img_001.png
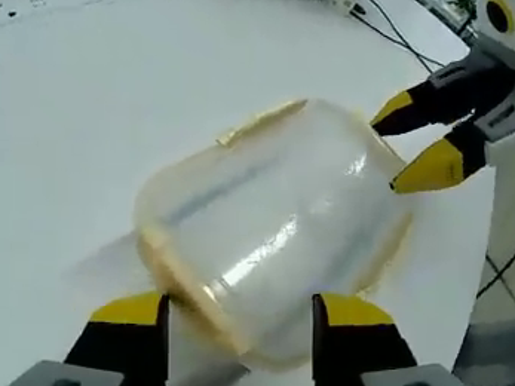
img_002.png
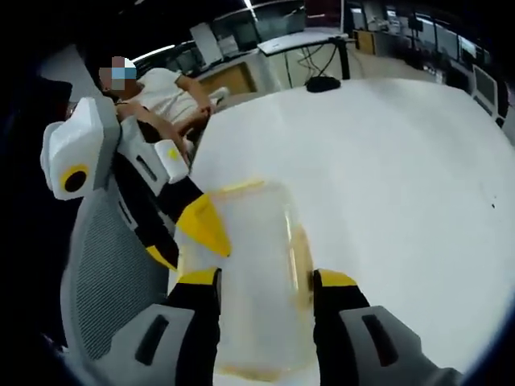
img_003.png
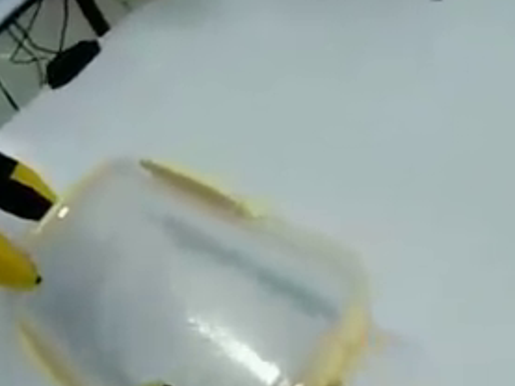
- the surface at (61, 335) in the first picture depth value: 5.4 inches
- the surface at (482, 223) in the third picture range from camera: 7.9 inches
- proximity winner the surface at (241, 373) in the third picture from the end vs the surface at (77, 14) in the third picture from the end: the surface at (241, 373) in the third picture from the end
